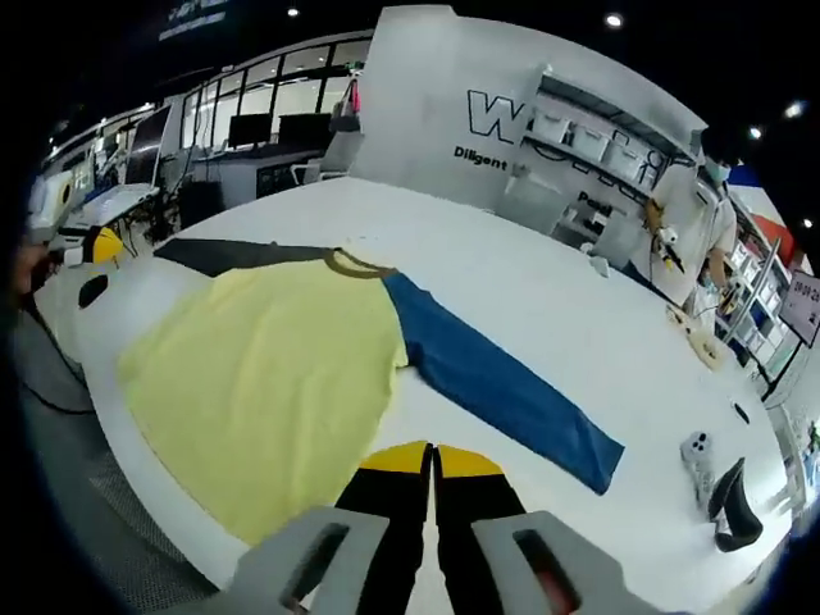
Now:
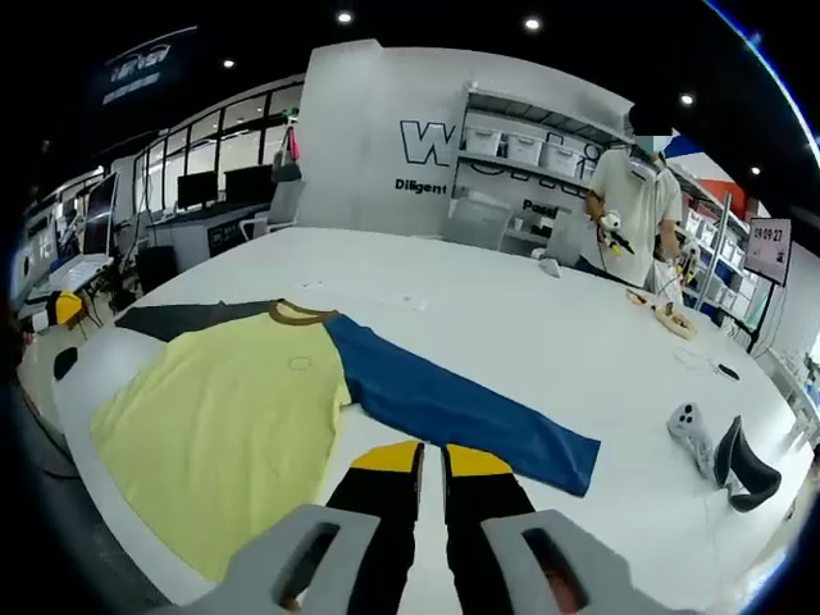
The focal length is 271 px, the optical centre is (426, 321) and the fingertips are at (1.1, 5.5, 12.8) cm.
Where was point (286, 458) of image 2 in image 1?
[336, 414]
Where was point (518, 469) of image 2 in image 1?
[551, 457]
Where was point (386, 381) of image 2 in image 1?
[443, 348]
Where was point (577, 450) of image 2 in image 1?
[603, 450]
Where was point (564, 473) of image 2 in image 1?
[591, 469]
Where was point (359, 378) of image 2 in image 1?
[419, 341]
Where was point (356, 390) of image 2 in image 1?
[415, 352]
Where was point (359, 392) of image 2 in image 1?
[418, 355]
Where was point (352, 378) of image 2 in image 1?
[412, 340]
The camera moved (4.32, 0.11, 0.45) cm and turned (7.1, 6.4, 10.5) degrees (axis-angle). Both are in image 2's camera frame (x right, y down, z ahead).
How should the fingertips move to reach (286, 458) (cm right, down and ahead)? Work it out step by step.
Same point in image 1: (336, 414)
Lens distortion: too large to triangulate
Depth by eye ≈ 21.1 cm
Right of the camera ≈ -13.5 cm
Down from the camera ≈ 13.1 cm
Offset = (right, down, depth) - fingertips = (-13.5, 13.1, 21.1) - (1.1, 5.5, 12.8) = (-14.6, 7.6, 8.3) cm
Would the fingertips close on that exact spot? no
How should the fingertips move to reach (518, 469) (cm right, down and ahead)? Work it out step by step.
Same point in image 1: (551, 457)
Lens distortion: too large to triangulate
Depth by eye ≈ 23.5 cm
Right of the camera ≈ 9.3 cm
Down from the camera ≈ 15.0 cm
Offset = (right, down, depth) - fingertips = (9.3, 15.0, 23.5) - (1.1, 5.5, 12.8) = (8.2, 9.5, 10.7) cm
Would the fingertips close on that exact spot? no
